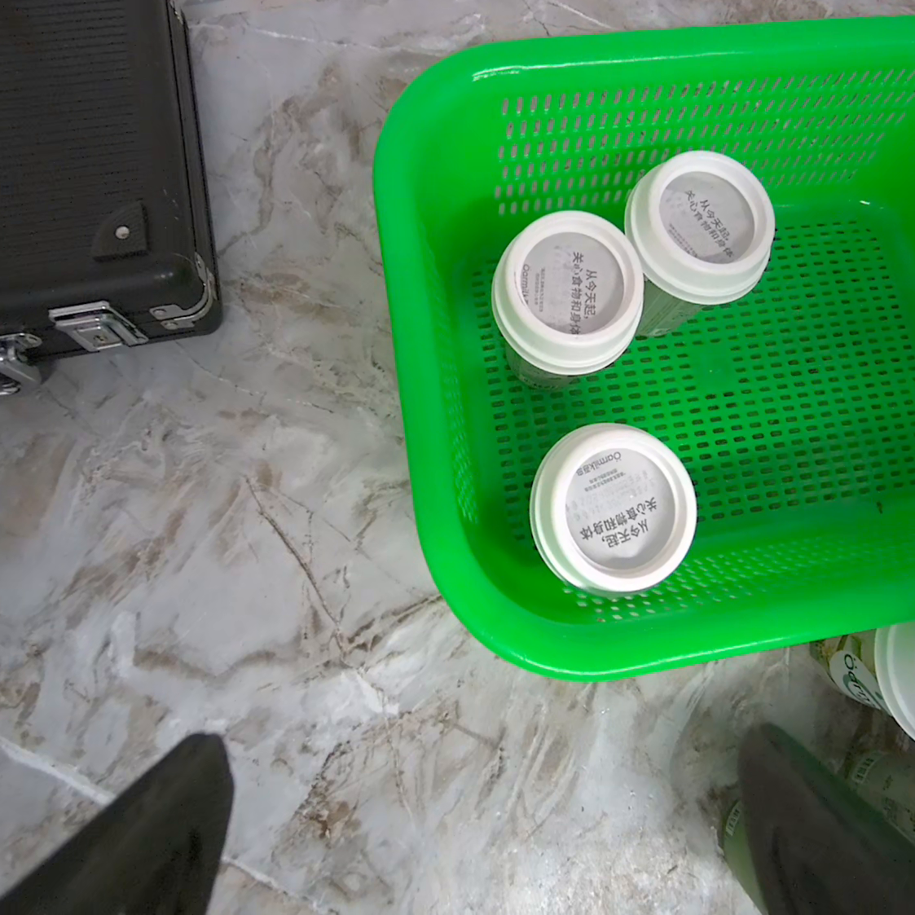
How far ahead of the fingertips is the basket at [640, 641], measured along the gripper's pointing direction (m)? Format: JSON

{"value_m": 0.087}

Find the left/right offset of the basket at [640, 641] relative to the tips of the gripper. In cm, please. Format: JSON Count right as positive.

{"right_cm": 5.8}

